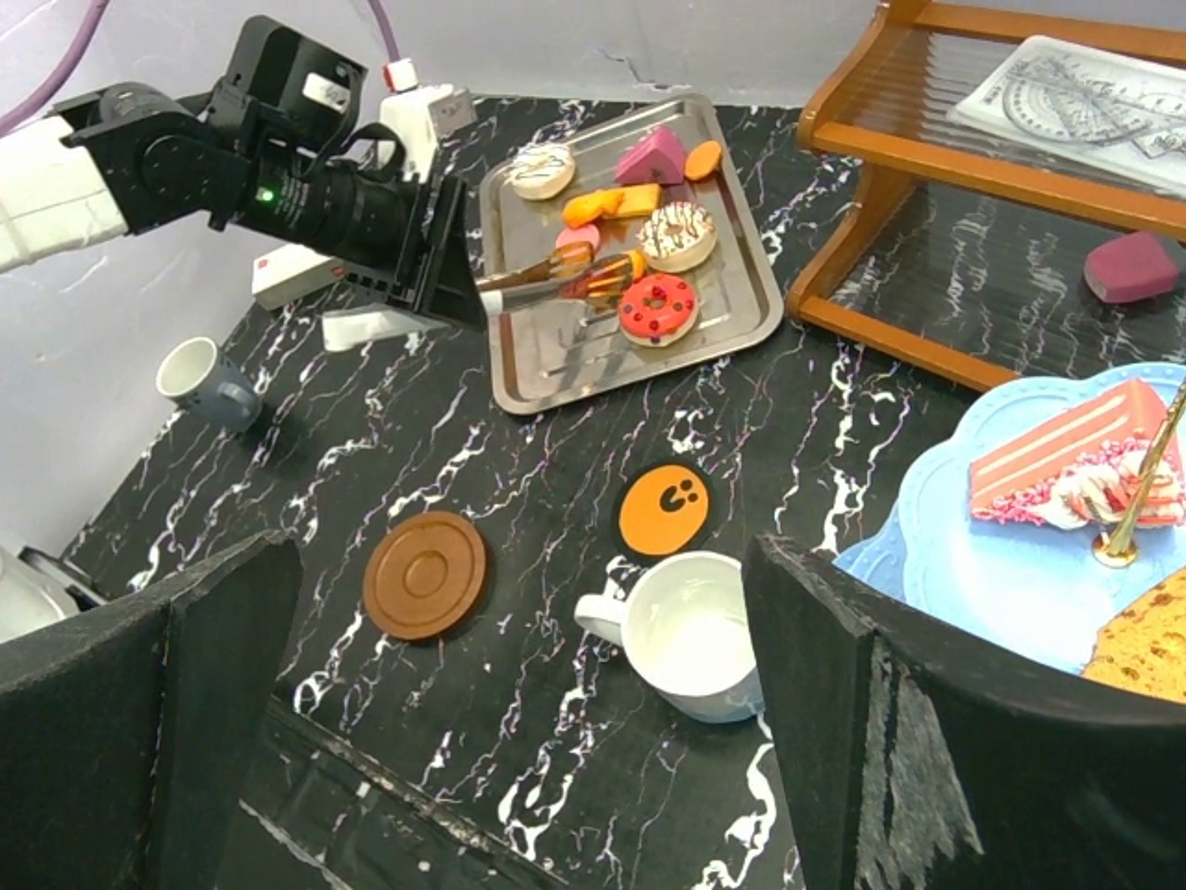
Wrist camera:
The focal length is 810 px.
Q: I need the 3D location of the pink cake slice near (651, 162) in the camera's coordinate frame (x right, y down, z forward). What is it in centimetres?
A: (9.0, -28.1, 77.4)
